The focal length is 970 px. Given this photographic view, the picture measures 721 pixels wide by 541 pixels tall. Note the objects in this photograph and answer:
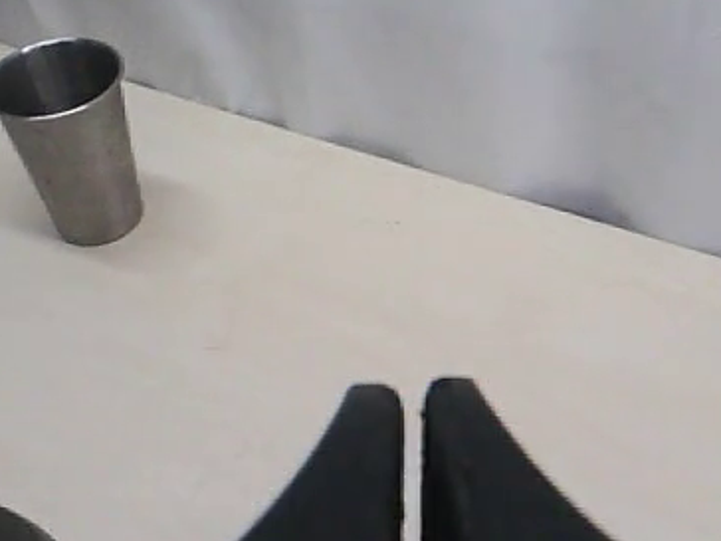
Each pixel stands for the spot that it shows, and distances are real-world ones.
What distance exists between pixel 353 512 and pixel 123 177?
62.7cm

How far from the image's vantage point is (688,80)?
588mm

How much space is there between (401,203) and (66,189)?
234 mm

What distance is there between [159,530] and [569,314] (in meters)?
0.282

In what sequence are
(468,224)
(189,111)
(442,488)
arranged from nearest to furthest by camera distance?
(442,488), (468,224), (189,111)

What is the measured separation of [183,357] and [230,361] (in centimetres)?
3.1

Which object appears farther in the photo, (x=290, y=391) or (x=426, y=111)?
(x=426, y=111)

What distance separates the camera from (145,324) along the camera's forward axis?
0.647m

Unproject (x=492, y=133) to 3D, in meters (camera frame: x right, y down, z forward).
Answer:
(0.094, -0.098, 0.691)

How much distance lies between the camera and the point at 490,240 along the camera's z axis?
67.8 centimetres

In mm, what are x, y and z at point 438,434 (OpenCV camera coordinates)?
(8, 17, 100)

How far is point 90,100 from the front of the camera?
2.270 feet

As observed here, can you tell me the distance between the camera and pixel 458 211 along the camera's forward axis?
2.304 feet

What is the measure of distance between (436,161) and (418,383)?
205 mm

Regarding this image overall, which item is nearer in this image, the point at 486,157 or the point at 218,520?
the point at 218,520

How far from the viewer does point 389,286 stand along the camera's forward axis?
655 millimetres

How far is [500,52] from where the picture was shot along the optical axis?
2.098 feet

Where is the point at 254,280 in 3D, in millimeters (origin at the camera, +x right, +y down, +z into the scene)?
(-72, 7, 668)

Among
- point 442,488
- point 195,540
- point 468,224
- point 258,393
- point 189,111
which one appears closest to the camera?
point 442,488

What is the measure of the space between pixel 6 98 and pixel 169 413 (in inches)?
9.67

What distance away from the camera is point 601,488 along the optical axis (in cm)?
54.0

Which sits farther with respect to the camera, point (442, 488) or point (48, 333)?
point (48, 333)

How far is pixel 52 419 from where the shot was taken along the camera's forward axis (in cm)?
60.0
